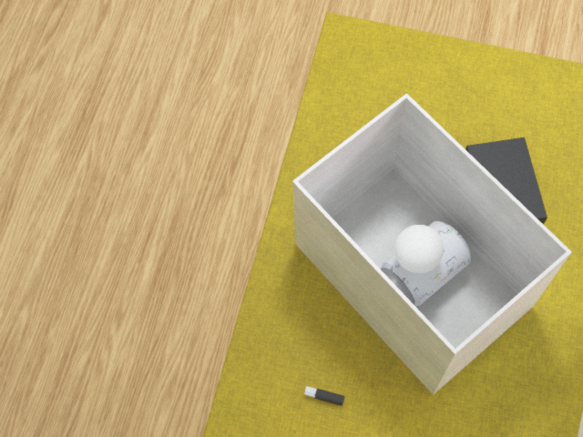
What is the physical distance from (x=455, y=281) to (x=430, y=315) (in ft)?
0.215

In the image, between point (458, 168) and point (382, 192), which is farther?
point (382, 192)

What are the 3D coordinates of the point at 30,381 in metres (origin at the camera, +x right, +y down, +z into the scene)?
(-0.622, 0.390, 2.221)

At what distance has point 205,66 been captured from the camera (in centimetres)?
256.1

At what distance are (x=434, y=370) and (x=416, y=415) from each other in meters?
0.106

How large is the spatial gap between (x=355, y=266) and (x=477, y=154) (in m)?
0.296

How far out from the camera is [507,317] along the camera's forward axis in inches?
47.86

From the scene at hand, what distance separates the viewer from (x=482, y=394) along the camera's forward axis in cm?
130.8

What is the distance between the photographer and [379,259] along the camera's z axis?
138.9 cm

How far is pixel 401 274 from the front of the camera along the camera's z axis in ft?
4.251

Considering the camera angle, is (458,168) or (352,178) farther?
(352,178)

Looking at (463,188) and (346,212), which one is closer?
(463,188)

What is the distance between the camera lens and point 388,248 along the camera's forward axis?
139.5cm

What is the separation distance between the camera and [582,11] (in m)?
2.606

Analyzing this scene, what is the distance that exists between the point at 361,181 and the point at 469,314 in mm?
250

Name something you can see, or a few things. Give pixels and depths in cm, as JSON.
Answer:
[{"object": "ball", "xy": [419, 248], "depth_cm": 124.1}]

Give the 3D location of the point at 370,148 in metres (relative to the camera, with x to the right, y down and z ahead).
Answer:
(0.110, -0.097, 1.301)

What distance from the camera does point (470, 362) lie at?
132.7 centimetres
